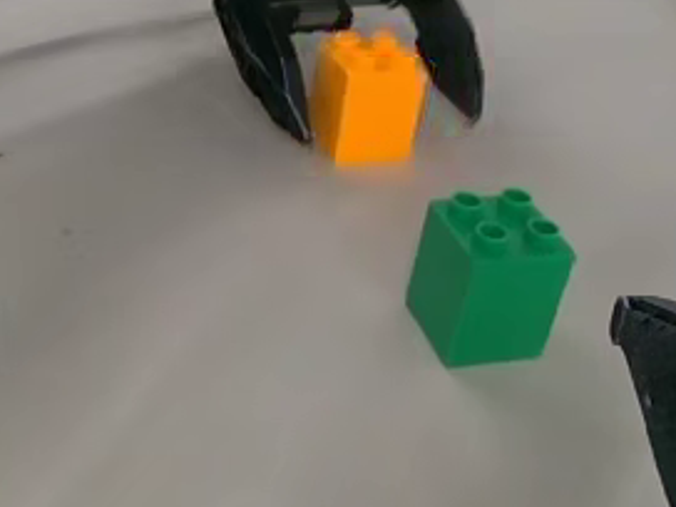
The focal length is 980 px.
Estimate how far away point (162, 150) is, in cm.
36.9
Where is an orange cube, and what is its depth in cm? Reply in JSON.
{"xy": [371, 95], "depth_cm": 35.4}
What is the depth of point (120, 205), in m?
0.34
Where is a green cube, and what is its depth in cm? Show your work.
Pixel: (490, 277)
Edges: (468, 366), (512, 190)
Span in pixels = sqrt((512 - 468)^2 + (366 - 190)^2) = 181 px
Actual span ≈ 5.2 cm
Distance = focal length * actual span / span in pixels = 980 * 5.2 / 181 = 28.2 cm
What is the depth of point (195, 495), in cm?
23.7
